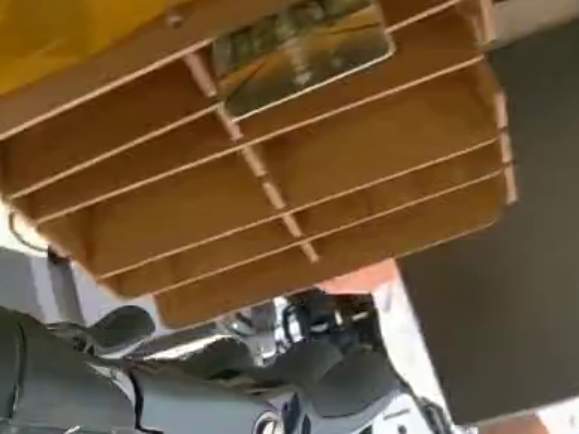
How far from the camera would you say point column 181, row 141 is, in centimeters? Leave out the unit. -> 27.2
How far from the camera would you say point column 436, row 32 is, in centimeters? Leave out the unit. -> 25.8
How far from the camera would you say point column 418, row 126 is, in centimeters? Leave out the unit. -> 29.9
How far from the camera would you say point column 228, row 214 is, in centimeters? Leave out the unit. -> 31.1
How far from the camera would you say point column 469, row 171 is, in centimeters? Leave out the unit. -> 31.1
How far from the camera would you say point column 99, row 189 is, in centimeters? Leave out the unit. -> 27.7
